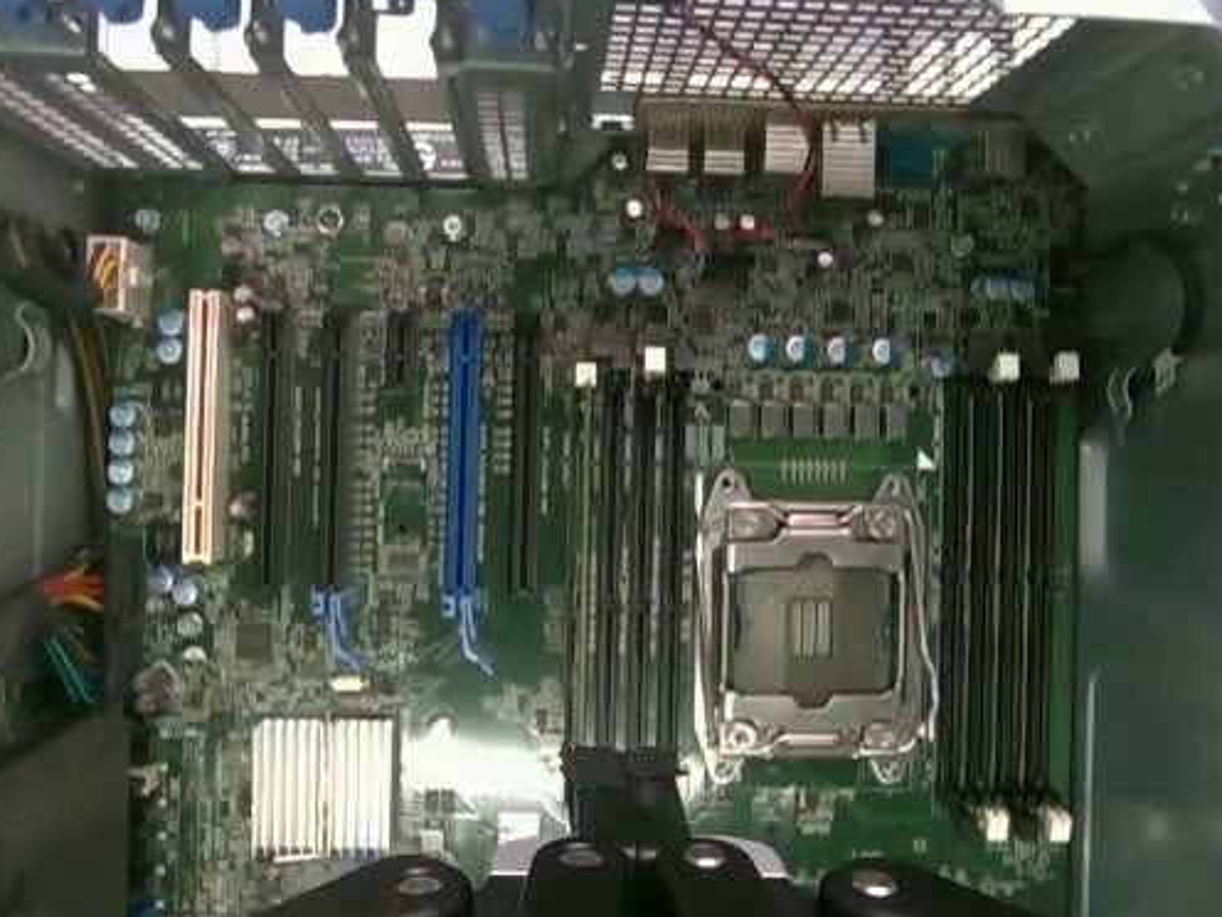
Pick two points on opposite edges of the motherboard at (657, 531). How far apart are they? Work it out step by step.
True span ≈ 30.8 cm
Edge pixels: (145, 548), (1073, 518)
Span in the image = sqrt((1073 - 145)^2 + (548 - 518)^2) = 928 px
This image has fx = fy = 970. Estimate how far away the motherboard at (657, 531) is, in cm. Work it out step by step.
Depth = focal length * true span / span in the image = 970 * 30.8 / 928 = 32.2 cm
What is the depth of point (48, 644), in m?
0.274
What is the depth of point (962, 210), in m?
0.328
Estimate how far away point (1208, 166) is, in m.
0.244
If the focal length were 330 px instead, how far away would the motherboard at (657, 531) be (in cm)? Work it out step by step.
Depth = focal length * true span / span in the image = 330 * 30.8 / 928 = 11.0 cm
